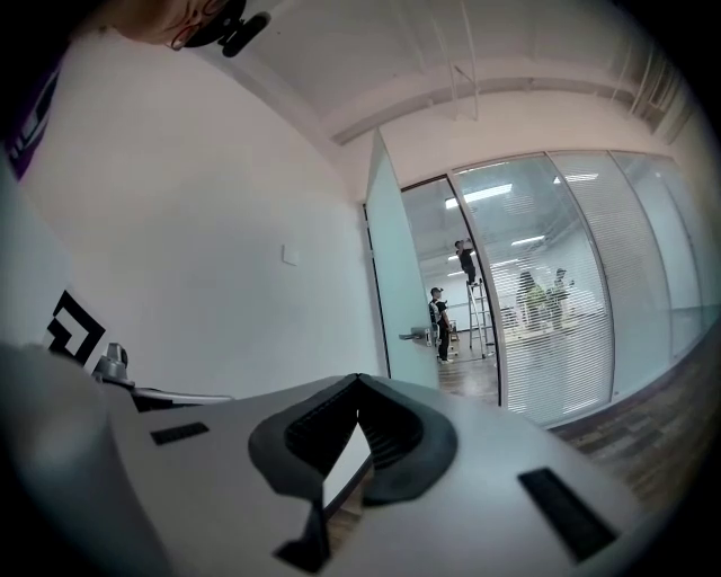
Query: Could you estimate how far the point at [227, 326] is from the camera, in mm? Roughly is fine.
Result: 471 mm
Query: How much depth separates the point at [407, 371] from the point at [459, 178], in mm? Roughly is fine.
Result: 359 mm
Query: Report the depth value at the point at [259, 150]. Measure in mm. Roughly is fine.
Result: 667 mm
